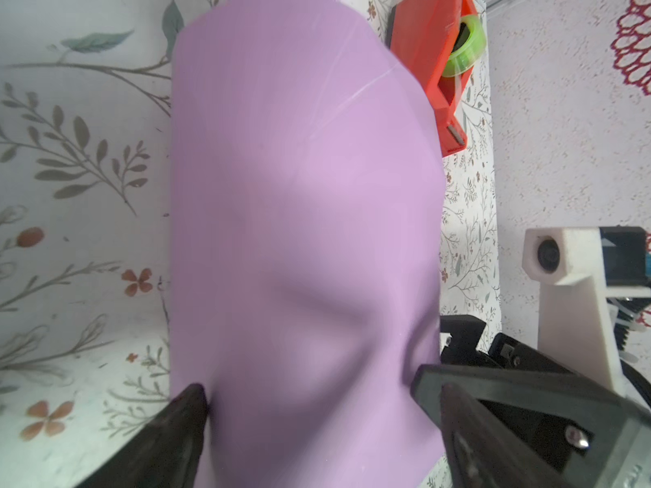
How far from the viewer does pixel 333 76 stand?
0.284 feet

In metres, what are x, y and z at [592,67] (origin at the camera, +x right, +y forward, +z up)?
(0.469, 0.475, 0.289)

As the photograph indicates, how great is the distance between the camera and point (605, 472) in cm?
10.6

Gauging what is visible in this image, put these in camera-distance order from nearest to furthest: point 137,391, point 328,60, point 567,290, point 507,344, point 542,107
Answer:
point 328,60
point 137,391
point 567,290
point 507,344
point 542,107

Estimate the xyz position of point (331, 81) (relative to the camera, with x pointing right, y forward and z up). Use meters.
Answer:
(0.002, 0.086, 0.048)

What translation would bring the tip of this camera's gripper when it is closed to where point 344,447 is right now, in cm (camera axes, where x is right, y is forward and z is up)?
(0.8, 0.8, -2.1)

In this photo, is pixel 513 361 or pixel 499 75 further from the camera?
pixel 499 75

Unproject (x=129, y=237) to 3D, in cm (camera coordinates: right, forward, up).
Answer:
(-8.9, 12.4, 0.3)

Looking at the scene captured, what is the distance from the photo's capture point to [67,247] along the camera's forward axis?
11.0cm

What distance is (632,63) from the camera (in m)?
0.443

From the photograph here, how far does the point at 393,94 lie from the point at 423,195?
4.5 centimetres

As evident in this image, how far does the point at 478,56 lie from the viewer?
23.9 cm

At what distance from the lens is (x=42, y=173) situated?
4.15 inches

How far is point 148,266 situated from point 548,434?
19.4 centimetres

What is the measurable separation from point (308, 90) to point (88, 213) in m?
0.104

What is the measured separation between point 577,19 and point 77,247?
76.2 cm

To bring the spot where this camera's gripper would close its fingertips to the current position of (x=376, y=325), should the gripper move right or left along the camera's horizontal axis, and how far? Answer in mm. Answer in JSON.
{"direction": "right", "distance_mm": 22}

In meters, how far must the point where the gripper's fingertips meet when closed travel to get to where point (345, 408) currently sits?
0.015

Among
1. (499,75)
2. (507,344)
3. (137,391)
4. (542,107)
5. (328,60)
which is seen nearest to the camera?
(328,60)

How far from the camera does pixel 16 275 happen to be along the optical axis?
10.0 centimetres

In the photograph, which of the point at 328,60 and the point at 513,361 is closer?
the point at 328,60

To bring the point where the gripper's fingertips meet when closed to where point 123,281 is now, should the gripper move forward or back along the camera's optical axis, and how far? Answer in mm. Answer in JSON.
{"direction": "forward", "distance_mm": 28}

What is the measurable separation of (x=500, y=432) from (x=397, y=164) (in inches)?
3.27

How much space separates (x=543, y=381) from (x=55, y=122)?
0.226 m

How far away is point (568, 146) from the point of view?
1.660 feet

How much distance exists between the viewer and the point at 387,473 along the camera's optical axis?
123 mm
